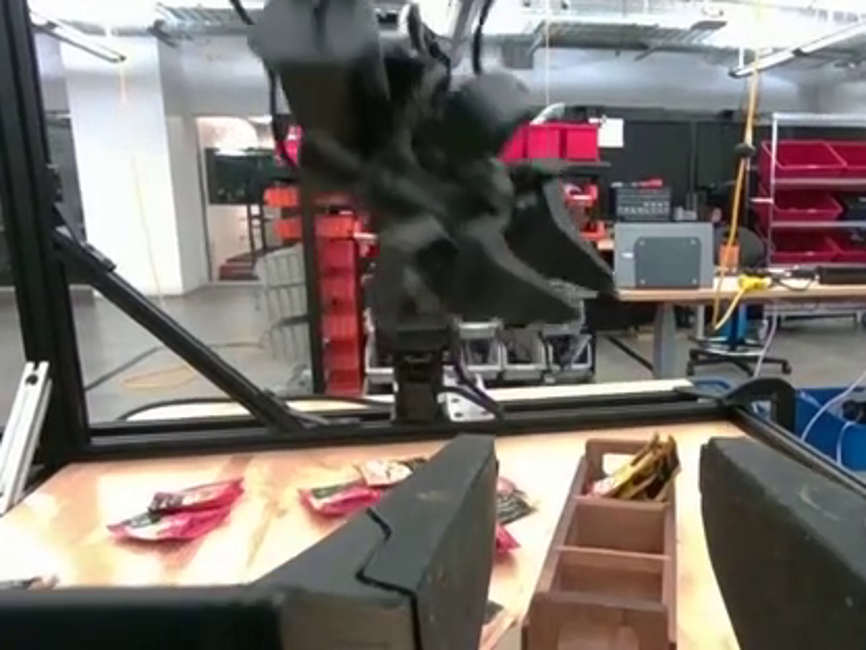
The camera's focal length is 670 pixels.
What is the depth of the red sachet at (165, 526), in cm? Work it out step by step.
Physical size ≈ 8.5 cm
Edges: (109, 531), (220, 522)
Size in the image = √((220 − 109)² + (531 − 522)²) = 111 px
Depth = focal length × physical size / size in the image = 670 × 8.5 / 111 = 51.3 cm
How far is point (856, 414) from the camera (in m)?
3.016
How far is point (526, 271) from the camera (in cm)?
36.8
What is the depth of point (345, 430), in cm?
73.8
